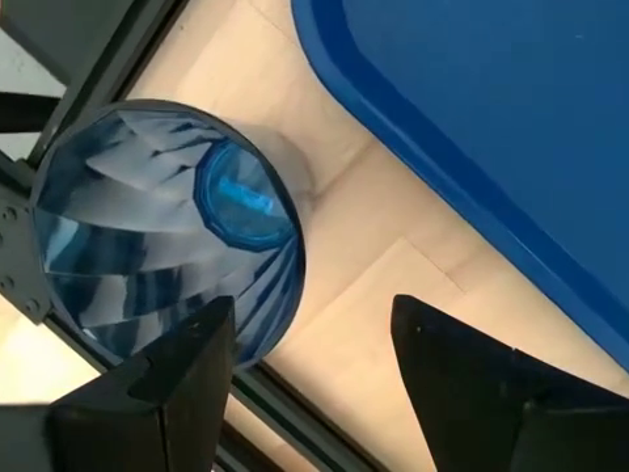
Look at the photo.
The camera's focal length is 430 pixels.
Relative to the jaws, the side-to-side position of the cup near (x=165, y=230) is 0.07 m to the left.
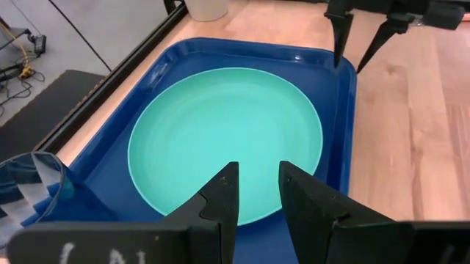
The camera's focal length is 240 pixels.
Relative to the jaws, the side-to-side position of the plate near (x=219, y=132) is 0.04 m to the left.
